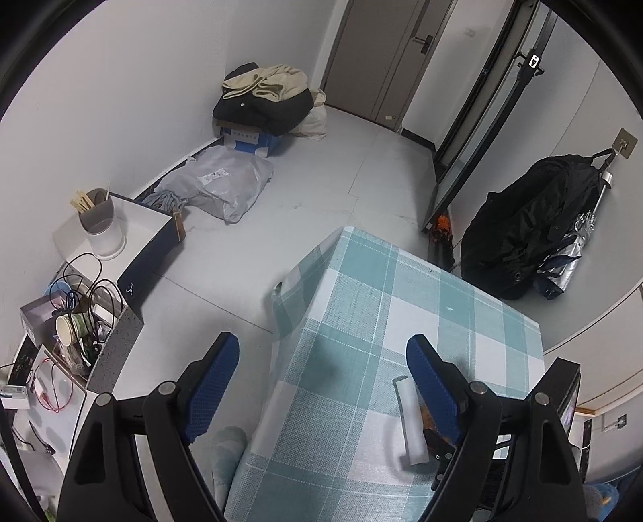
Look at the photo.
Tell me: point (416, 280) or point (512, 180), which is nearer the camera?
point (416, 280)
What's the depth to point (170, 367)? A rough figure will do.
18 inches
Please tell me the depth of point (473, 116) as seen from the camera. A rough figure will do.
44 inches
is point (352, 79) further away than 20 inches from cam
yep
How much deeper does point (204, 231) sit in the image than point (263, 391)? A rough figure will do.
8 inches
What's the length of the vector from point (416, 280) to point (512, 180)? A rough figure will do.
26 inches
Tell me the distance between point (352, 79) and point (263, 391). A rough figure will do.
84 inches
